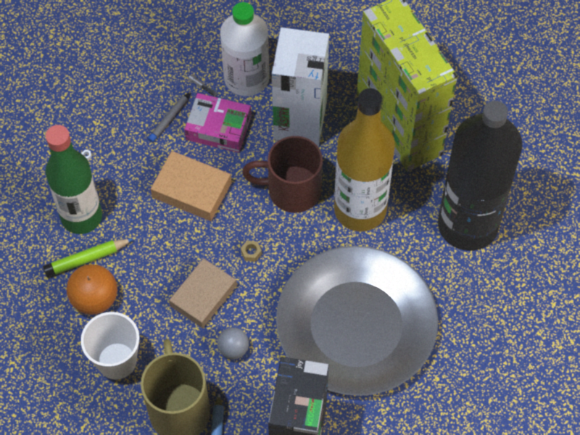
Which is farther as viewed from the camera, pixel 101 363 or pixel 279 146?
pixel 279 146

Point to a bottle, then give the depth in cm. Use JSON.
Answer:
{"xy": [479, 178], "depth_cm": 182.1}

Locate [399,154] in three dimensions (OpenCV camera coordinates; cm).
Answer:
(16.0, -9.1, 206.2)

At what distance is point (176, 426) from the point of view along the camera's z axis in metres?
1.830

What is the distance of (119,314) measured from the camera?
188.0cm

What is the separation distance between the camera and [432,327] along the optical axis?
1.936m

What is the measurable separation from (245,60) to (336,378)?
479 millimetres

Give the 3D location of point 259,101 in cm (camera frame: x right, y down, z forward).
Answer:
(-4.6, -17.4, 212.3)

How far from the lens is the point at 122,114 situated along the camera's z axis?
211.3 cm

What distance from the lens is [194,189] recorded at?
2024mm

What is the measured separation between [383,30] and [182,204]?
15.03 inches

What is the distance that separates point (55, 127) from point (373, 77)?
467mm

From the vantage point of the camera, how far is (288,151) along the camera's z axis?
2026 mm

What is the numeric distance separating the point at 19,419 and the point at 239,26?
62.3cm

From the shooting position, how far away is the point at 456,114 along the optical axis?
2.112 m

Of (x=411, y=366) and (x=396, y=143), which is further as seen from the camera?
(x=396, y=143)

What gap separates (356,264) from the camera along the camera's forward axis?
6.520 ft

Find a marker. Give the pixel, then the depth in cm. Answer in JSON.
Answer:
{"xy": [168, 117], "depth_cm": 209.8}
